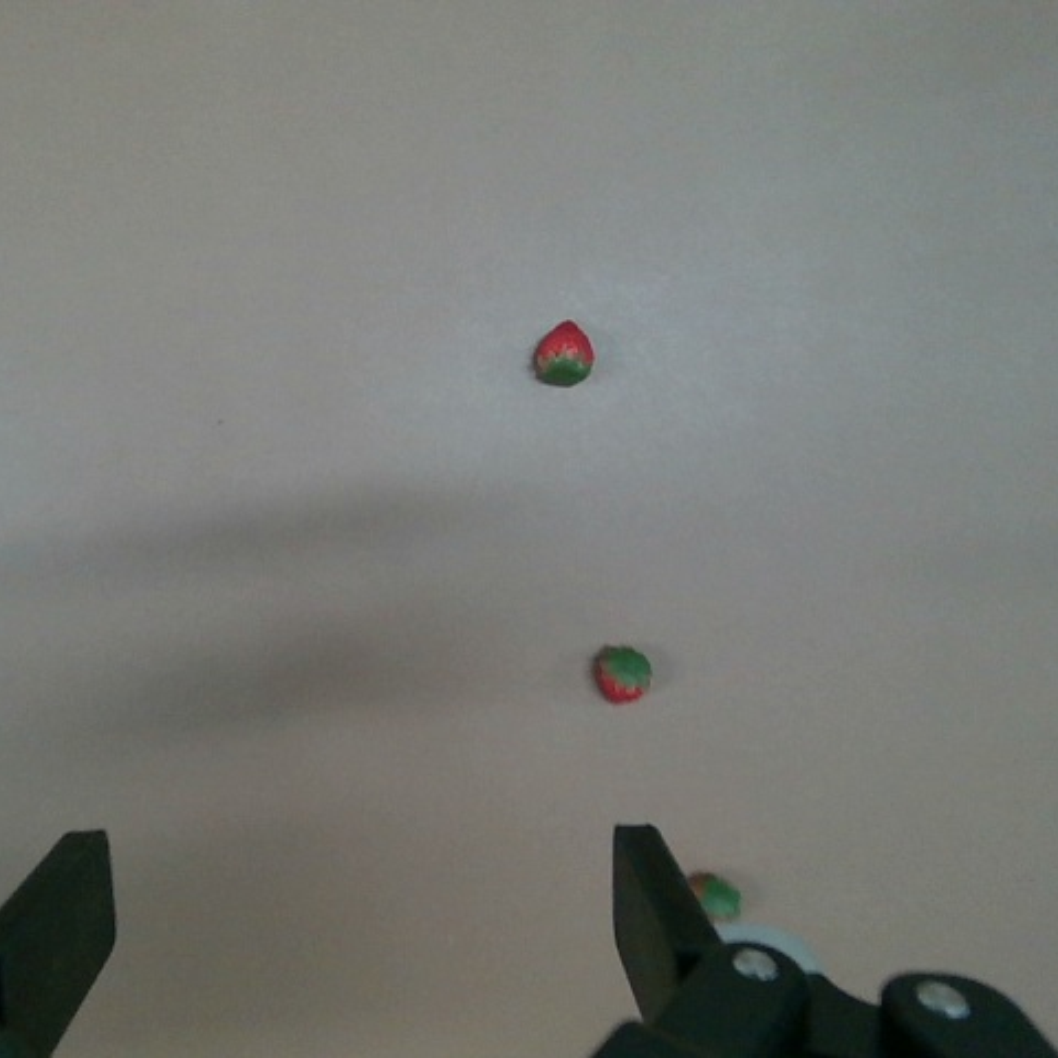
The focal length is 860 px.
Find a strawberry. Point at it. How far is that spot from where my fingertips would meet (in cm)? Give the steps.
Where the fingertips would meet: pixel (363, 843), depth ≈ 16.4 cm
Strawberry: pixel (563, 362), depth ≈ 48.4 cm
Ahead = object depth − fingertip depth = 48.4 − 16.4 = 32.0 cm
Right of the fingertips ≈ 9.2 cm
Down from the fingertips ≈ -15.6 cm
Distance = √(ahead² + right² + down²) = √(32.0² + 9.2² + (-15.6)²) = 36.8 cm
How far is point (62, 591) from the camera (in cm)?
53.2
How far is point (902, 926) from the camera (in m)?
0.534
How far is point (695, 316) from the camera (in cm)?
49.2
